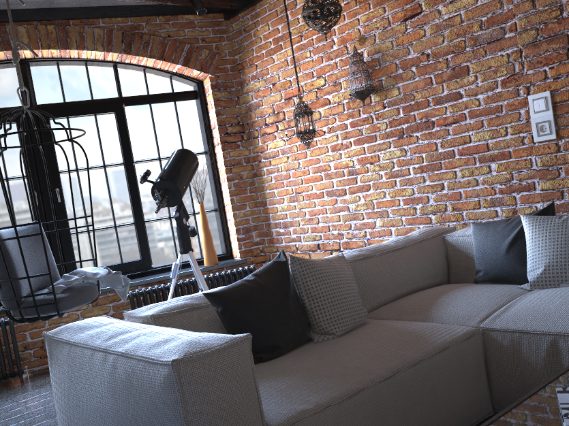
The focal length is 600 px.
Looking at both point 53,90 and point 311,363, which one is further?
point 53,90

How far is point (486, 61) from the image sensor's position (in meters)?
3.47

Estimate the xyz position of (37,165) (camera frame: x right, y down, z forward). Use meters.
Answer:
(-1.99, -0.39, 4.89)

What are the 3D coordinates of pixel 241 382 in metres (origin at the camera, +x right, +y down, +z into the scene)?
(-0.12, 0.47, 1.65)

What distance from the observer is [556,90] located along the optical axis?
3196 millimetres

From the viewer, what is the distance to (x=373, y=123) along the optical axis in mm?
4183

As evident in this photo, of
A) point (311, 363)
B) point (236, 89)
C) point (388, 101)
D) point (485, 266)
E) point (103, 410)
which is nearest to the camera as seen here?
point (103, 410)

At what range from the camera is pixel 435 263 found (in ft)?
11.0

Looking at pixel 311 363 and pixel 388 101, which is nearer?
pixel 311 363

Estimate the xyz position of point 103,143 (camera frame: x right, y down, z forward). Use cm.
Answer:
(-1231, -474, 4119)

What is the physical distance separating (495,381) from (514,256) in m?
0.78

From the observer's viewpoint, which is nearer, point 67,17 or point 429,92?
point 429,92

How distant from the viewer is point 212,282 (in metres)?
4.92

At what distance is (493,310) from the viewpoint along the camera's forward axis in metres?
2.56

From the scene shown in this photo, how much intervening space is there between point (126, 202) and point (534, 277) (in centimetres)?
4059

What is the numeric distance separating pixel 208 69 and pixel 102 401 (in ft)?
12.3

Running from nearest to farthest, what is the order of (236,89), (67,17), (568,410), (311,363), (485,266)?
(568,410), (311,363), (485,266), (67,17), (236,89)

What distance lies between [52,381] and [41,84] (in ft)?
137

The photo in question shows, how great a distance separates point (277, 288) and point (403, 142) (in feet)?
6.22

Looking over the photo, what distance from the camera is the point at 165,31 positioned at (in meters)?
5.06

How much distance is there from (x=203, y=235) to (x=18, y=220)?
38.0m

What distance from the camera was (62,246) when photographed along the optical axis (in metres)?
4.95

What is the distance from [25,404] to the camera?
3.72 metres
